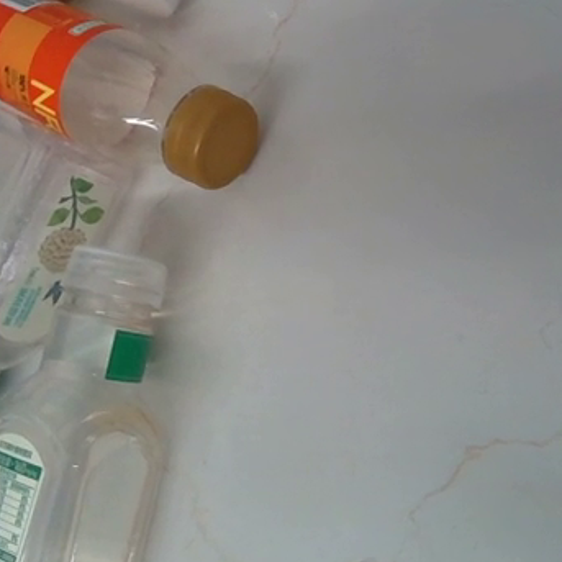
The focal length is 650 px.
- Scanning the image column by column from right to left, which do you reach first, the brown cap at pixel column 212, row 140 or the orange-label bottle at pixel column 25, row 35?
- The brown cap
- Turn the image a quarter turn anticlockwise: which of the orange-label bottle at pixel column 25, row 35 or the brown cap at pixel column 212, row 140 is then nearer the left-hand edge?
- The orange-label bottle
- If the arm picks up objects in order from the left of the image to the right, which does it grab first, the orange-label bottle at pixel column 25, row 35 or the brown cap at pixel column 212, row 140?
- The orange-label bottle
